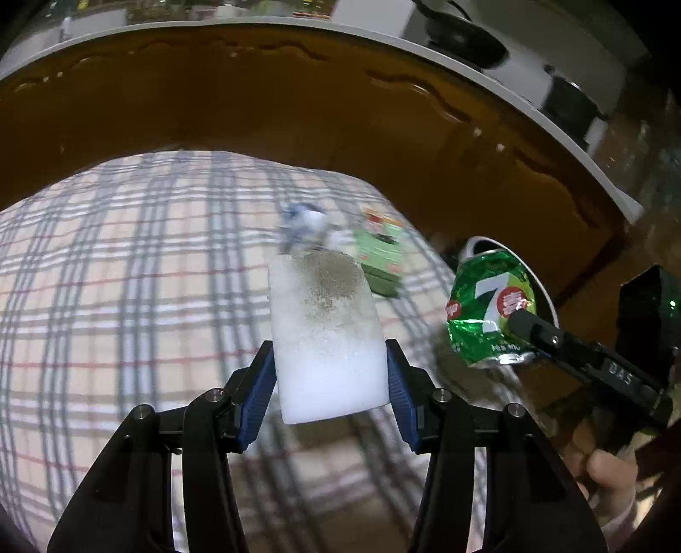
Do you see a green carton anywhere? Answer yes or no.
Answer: Yes.
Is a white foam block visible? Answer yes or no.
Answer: Yes.
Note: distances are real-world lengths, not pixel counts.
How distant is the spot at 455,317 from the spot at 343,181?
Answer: Roughly 28.3 cm.
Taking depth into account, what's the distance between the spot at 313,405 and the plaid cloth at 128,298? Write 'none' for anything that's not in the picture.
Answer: Roughly 17.4 cm.
